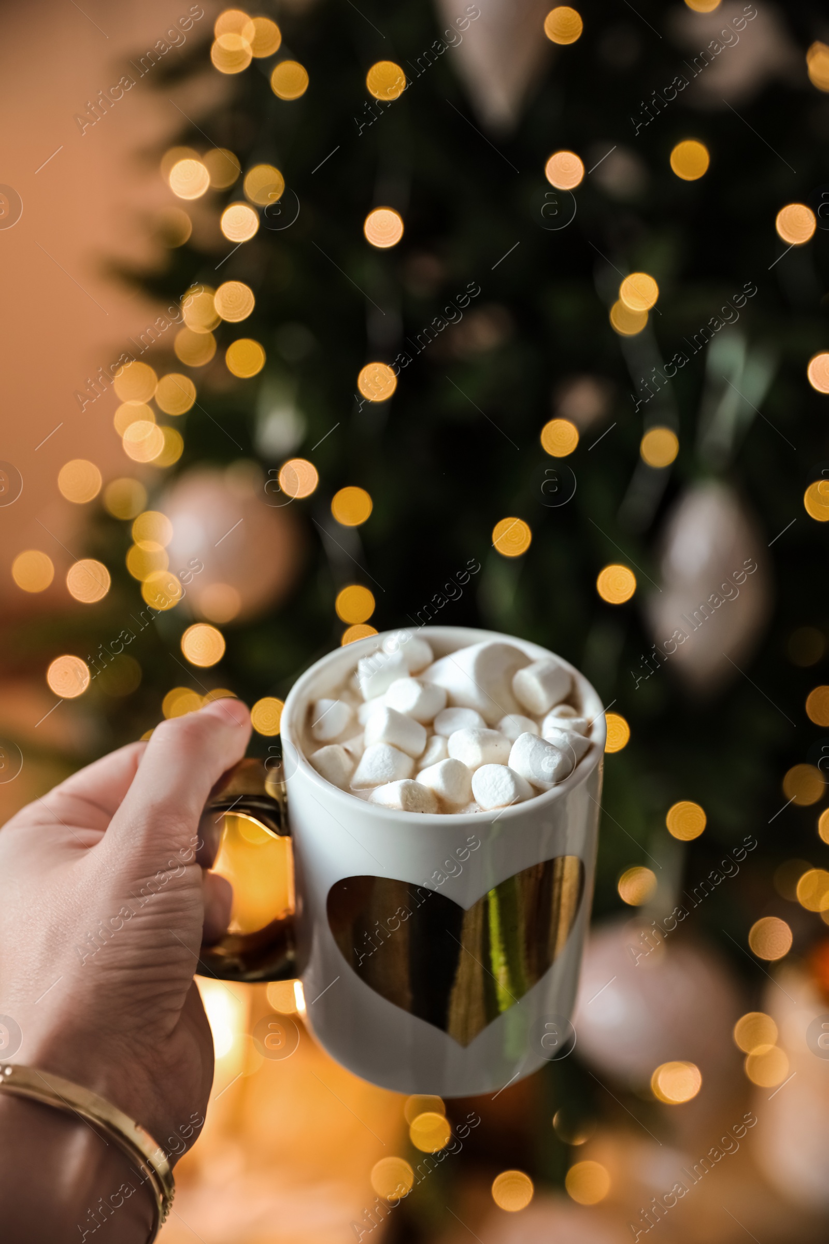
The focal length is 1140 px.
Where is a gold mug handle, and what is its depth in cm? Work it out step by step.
Position in the image: (214, 826)
Endpoints: (244, 759), (251, 980)
Span in pixels = √((251 - 244)² + (980 - 759)²) = 221 px
Actual span ≈ 6.3 cm
Depth = focal length × actual span / span in pixels = 1140 × 6.3 / 221 = 32.5 cm
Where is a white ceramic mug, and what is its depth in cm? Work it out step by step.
Position in the image: (439, 911)
Endpoints: (420, 631), (461, 1093)
Span in pixels = √((461 - 420)² + (1093 - 631)²) = 464 px
Actual span ≈ 12.1 cm
Depth = focal length × actual span / span in pixels = 1140 × 12.1 / 464 = 29.7 cm
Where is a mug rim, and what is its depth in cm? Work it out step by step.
Position in the image: (444, 818)
Endpoints: (280, 723), (603, 740)
Span in pixels = √((603 - 280)² + (740 - 723)²) = 323 px
Actual span ≈ 8.2 cm
Depth = focal length × actual span / span in pixels = 1140 × 8.2 / 323 = 28.9 cm
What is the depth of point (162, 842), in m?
0.311
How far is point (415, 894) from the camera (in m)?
0.283
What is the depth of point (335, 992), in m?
0.309
